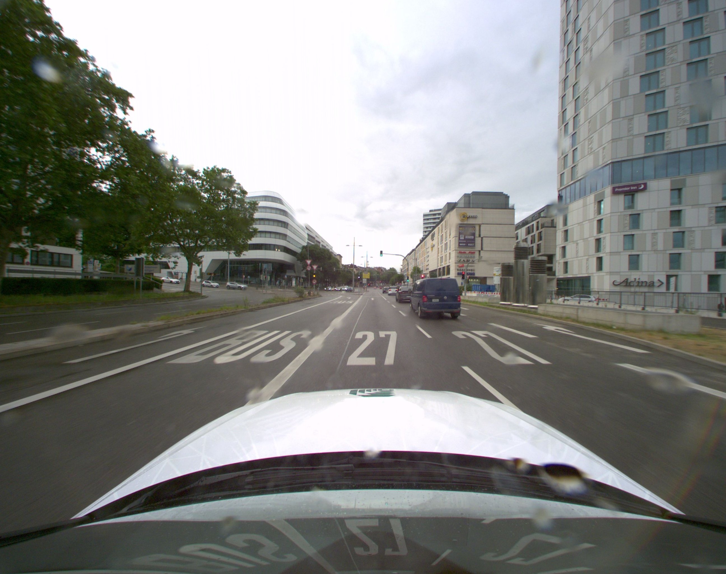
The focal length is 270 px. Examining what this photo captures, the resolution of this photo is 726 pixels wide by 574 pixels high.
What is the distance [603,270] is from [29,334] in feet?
189

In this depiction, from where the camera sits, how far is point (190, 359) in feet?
18.9

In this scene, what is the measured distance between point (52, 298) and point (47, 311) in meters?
3.94

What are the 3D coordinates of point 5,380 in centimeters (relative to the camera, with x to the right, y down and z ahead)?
(-589, 153, 441)

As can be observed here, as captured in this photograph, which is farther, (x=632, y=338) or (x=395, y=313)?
(x=395, y=313)

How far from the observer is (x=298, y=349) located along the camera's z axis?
6.61 metres

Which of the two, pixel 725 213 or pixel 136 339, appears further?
pixel 725 213

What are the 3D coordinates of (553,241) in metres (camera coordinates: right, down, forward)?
(45.61, -10.65, 66.72)

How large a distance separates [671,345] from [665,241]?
46.0 metres

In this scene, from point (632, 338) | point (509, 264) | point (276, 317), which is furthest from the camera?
point (509, 264)

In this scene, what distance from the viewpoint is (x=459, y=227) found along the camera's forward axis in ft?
218

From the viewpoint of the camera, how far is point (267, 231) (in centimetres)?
7781

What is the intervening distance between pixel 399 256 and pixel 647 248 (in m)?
35.1

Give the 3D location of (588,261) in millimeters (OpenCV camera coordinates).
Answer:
(35870, -3836, 44272)

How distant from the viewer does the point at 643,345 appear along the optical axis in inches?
267

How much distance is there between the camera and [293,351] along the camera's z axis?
6567 millimetres

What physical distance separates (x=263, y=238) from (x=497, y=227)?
63.0 metres

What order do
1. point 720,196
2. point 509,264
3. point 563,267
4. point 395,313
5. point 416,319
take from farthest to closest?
point 563,267
point 720,196
point 509,264
point 395,313
point 416,319

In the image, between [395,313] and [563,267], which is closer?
[395,313]

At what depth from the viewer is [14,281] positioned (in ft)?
67.0

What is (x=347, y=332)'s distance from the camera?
9.20 m

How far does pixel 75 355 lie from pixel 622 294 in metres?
54.3

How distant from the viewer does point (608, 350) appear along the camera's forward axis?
6.34m
